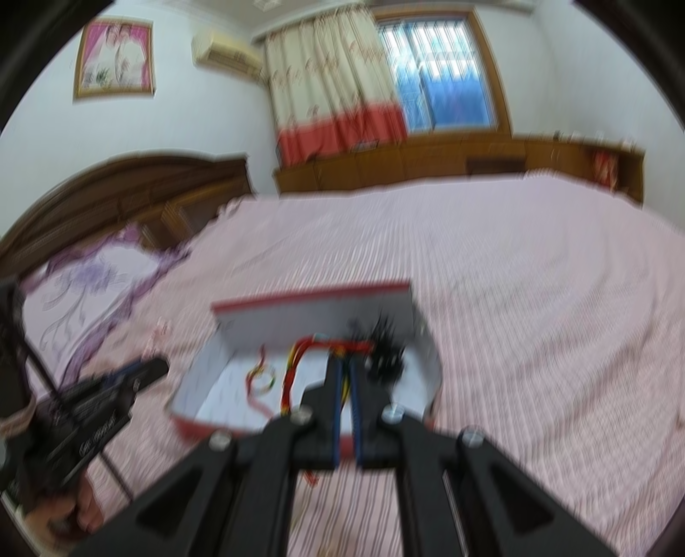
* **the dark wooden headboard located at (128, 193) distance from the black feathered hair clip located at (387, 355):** 124.0 cm
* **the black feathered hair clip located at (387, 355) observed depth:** 25.4 cm
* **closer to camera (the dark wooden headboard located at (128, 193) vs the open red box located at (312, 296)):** the open red box
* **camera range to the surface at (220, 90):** 133.0 cm
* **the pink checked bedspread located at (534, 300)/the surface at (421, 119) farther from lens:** the surface at (421, 119)
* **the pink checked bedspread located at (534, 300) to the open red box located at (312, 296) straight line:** 29.5 cm
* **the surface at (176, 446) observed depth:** 21.3 cm
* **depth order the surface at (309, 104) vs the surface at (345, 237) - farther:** the surface at (309, 104)
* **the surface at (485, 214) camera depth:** 60.1 cm
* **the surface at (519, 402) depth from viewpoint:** 18.6 cm
